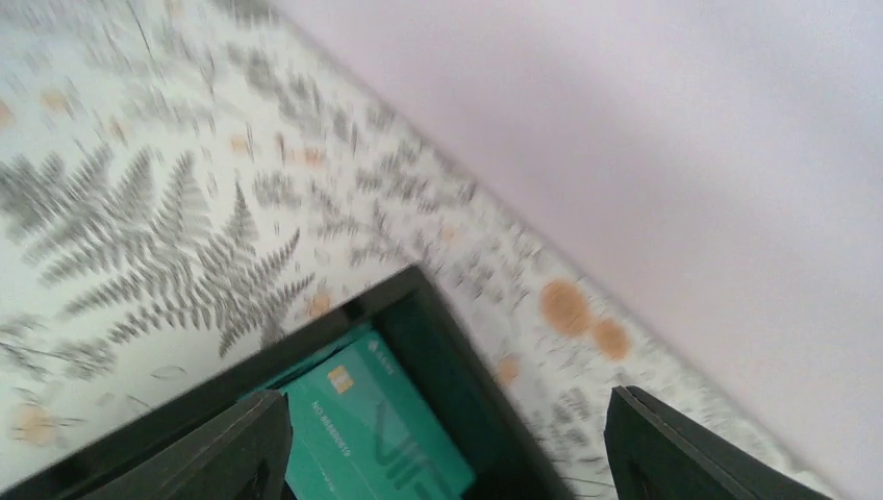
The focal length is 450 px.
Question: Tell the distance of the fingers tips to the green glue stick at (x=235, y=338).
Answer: I don't see any green glue stick in this image.

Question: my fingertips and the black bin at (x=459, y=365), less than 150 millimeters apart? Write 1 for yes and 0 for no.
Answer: 1

